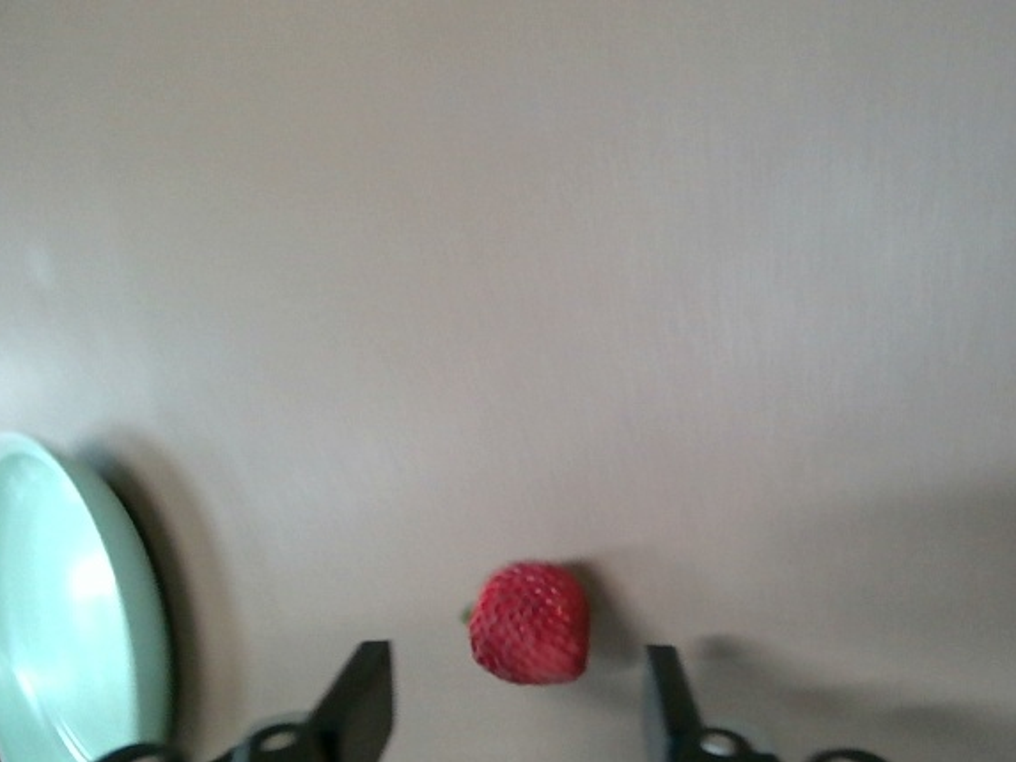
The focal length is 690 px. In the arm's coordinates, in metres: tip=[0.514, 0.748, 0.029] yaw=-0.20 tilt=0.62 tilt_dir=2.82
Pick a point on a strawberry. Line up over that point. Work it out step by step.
Strawberry: at (531, 624)
Going straight down, the gripper lands at: (523, 676)
Offset right in the picture ≈ 0.002 m
Offset up in the picture ≈ 0.013 m
Picture right, in the arm's axes = (cos(yaw), sin(yaw)) = (cos(-0.20), sin(-0.20)) = (0.980, -0.199)
Picture up, in the arm's axes = (-sin(yaw), cos(yaw)) = (0.199, 0.980)
Move = offset right · picture right + offset up · picture up = 0.002 · (0.980, -0.199) + 0.013 · (0.199, 0.980) = (0.005, 0.012) m
Goal = tip + move = (0.514, 0.748) + (0.005, 0.012) = (0.519, 0.760) m
Distance to move = √(0.005² + 0.012²) = 0.013 m
Lined up already (within 0.02 m)? 0.013 < 0.02, so yes
